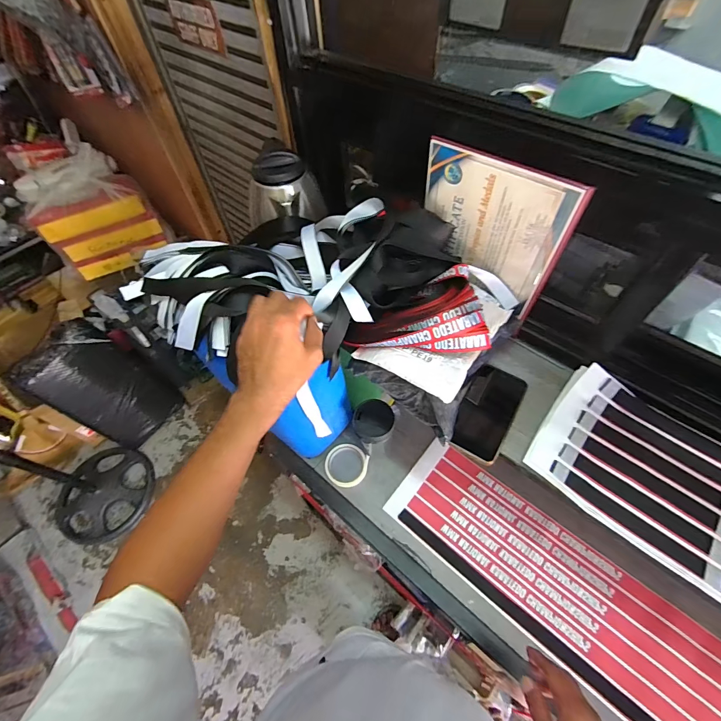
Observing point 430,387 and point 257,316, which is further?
point 430,387

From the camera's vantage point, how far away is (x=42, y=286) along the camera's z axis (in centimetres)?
182.9

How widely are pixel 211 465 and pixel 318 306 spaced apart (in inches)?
9.64

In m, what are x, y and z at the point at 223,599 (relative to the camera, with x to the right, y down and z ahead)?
(-0.527, 0.922, 1.368)

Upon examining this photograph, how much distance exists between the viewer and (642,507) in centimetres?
49.0

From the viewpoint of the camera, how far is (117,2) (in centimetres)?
86.1

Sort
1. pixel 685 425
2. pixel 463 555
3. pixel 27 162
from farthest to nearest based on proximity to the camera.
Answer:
pixel 27 162 → pixel 463 555 → pixel 685 425

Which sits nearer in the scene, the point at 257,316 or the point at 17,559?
the point at 257,316

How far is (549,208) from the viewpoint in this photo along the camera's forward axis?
0.46 meters

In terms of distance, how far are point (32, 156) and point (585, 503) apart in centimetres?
203.2

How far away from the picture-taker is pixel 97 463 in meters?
1.67

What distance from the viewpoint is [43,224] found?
1130 mm

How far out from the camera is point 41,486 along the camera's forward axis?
1.62 meters

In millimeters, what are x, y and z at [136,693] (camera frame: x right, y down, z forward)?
(-162, 241, 256)

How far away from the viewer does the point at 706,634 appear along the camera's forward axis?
0.61 meters

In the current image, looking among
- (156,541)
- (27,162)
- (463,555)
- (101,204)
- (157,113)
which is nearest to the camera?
(156,541)

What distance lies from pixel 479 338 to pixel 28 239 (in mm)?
2059

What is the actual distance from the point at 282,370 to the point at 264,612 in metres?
1.37

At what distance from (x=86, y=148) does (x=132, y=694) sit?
55.54 inches

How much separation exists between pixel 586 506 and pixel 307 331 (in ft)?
1.45

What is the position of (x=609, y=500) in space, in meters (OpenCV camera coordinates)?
(0.344, 0.193, 0.495)

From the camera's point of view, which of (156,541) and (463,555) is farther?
(463,555)

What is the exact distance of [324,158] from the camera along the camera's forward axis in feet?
2.30
